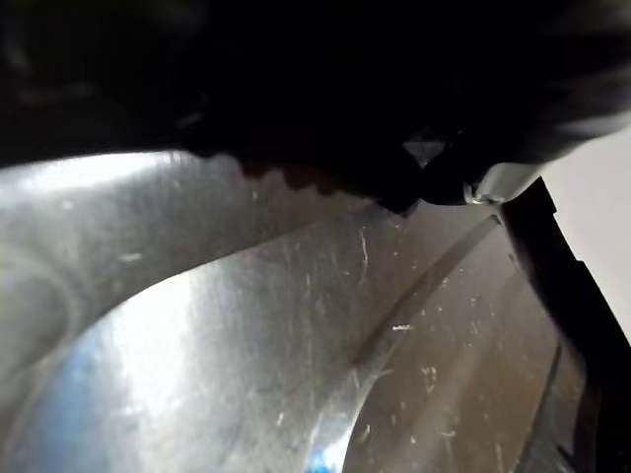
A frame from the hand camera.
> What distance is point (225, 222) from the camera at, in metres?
It's about 0.071m away.
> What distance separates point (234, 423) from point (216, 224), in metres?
roughly 0.044m
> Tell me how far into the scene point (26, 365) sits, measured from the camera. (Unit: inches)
Roughly 1.9in.
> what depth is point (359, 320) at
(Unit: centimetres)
8.5cm or so.
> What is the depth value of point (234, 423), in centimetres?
Roughly 6.3cm.
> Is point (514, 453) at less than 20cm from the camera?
yes
